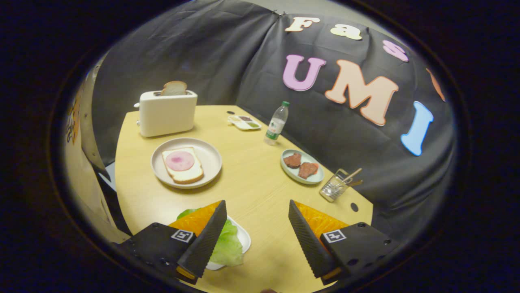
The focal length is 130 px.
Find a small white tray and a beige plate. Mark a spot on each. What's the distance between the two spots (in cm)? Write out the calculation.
Small white tray: pixel (243, 122), depth: about 69.5 cm
Beige plate: pixel (207, 152), depth: about 40.8 cm
Gap across the image: about 20.1 cm
Depth gap = 69.5 - 40.8 = 28.7 cm
Distance = sqrt(gap across the image^2 + depth gap^2) = sqrt(20.1^2 + 28.7^2) = 35.0 cm
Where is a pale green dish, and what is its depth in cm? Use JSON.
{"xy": [313, 178], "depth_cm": 50.2}
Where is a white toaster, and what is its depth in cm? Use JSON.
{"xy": [166, 113], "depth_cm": 34.3}
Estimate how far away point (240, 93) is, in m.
0.963
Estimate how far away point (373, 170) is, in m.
0.533
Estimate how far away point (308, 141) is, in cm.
78.2
